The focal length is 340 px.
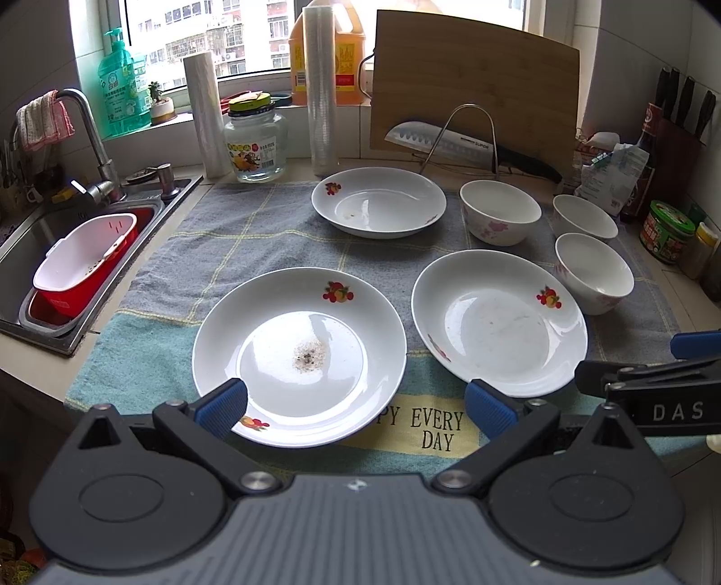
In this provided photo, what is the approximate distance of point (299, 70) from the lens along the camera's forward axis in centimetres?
50.8

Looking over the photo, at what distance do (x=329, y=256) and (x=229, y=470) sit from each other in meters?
0.355

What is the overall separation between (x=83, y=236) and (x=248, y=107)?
0.414 m

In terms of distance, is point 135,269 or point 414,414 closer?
point 414,414

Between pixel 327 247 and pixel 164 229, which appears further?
pixel 164 229

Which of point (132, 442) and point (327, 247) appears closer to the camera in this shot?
point (132, 442)

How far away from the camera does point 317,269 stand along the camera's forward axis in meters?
0.338

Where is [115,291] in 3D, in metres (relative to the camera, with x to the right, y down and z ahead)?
(-0.331, -0.015, 0.375)

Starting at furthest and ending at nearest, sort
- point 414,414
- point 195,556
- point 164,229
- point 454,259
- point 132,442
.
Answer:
point 164,229 → point 454,259 → point 414,414 → point 132,442 → point 195,556

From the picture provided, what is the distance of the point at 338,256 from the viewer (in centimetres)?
40.5

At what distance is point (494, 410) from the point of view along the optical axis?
0.376 feet

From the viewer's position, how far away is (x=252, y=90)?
0.625m

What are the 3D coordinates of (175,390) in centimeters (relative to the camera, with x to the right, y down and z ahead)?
(-16.7, 8.2, 27.2)

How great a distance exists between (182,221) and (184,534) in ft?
1.754

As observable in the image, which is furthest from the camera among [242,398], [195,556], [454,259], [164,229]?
[164,229]

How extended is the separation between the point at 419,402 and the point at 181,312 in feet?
0.882

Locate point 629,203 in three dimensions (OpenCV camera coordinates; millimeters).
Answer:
(522, -189, 463)

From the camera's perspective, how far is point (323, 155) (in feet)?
1.778

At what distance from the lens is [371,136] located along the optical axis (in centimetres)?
50.3

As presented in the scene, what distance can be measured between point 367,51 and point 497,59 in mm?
238

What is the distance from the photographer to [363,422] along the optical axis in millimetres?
233

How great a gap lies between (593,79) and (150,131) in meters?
0.937

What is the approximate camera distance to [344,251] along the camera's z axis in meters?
0.412
